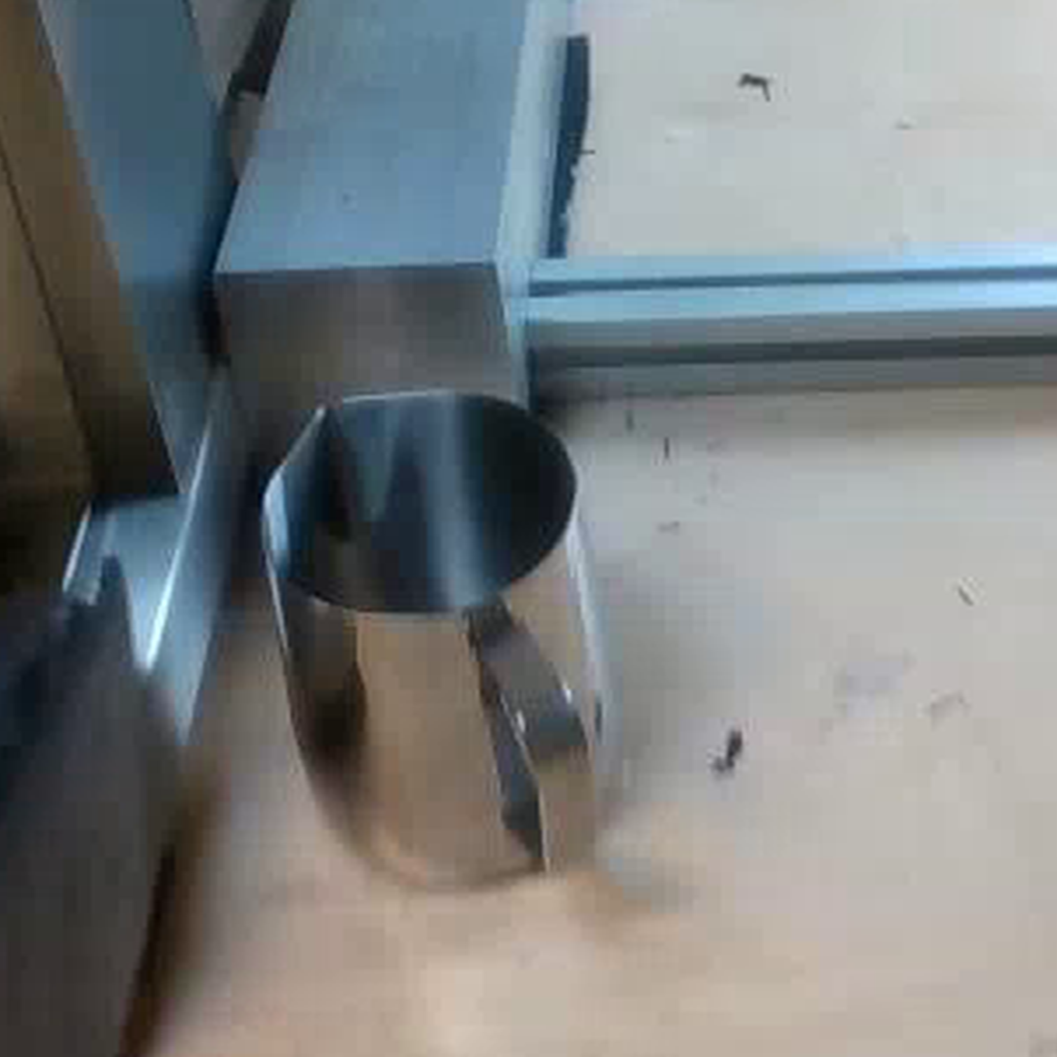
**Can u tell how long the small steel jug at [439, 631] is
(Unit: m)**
The estimated length of the small steel jug at [439, 631] is 0.113 meters.

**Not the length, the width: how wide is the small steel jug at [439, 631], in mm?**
The small steel jug at [439, 631] has a width of 69 millimeters.

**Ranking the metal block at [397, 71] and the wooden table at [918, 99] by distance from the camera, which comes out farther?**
Seen from the camera, of the metal block at [397, 71] and the wooden table at [918, 99] the further one is the wooden table.

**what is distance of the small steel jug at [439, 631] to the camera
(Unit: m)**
Along the camera's viewing axis, the small steel jug at [439, 631] is 0.447 meters out.

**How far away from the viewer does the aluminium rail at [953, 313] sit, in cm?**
The distance between the lens and the aluminium rail at [953, 313] is 60.6 centimeters.

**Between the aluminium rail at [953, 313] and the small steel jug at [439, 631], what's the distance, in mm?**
distance from the aluminium rail at [953, 313] to the small steel jug at [439, 631] is roughly 218 millimeters

